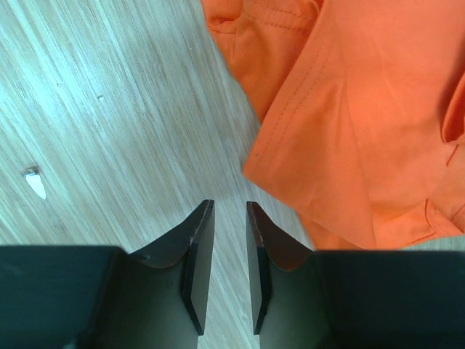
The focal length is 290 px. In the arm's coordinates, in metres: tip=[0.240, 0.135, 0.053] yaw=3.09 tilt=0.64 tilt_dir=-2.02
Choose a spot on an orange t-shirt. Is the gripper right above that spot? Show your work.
Orange t-shirt: pixel (352, 83)
Where the gripper would land: (211, 184)
Offset right in the picture ≈ 0.096 m
Offset up in the picture ≈ 0.065 m
Picture right, in the arm's axes = (cos(yaw), sin(yaw)) = (cos(3.09), sin(3.09)) = (-0.999, 0.052)
Picture up, in the arm's axes = (-sin(yaw), cos(yaw)) = (-0.052, -0.999)
Move = offset right × picture right + offset up × picture up = 0.096 × (-0.999, 0.052) + 0.065 × (-0.052, -0.999) = (-0.099, -0.060) m
New position = tip + move = (0.240, 0.135) + (-0.099, -0.060) = (0.141, 0.075) m
Length of the move = √((-0.099)² + (-0.060)²) = 0.116 m
Lined up (within 0.02 m)? 0.116 ≥ 0.02, so no
